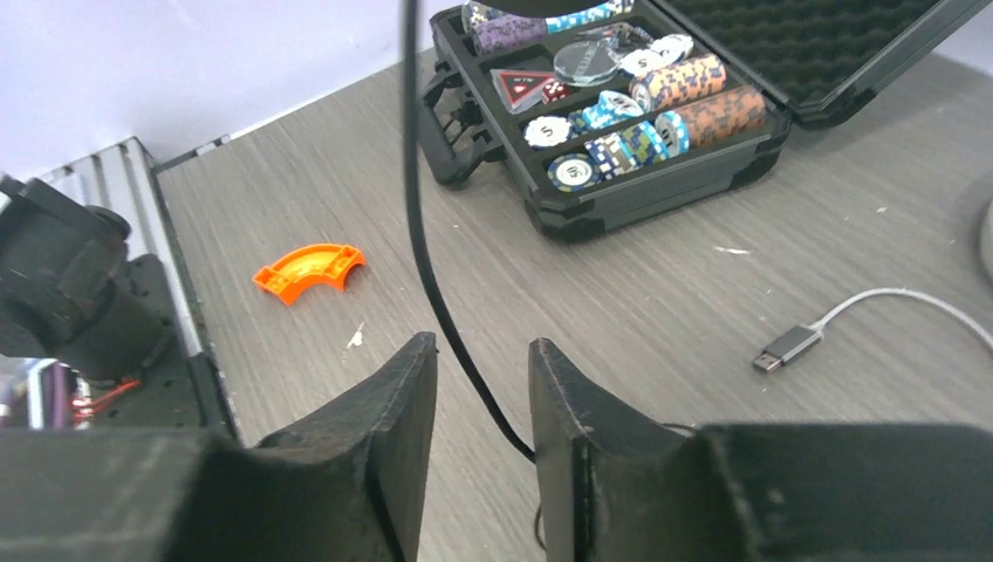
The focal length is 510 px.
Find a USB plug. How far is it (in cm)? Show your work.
Location: (801, 338)
Edges: (756, 368), (816, 329)
Size in the image = √((816 − 756)² + (368 − 329)²) = 72 px
Physical size ≈ 4.9 cm
Depth = focal length × physical size ÷ size in the image = 510 × 4.9 ÷ 72 = 34.7 cm
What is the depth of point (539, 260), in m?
0.403
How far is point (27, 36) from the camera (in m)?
0.476
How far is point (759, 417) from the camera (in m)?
0.311
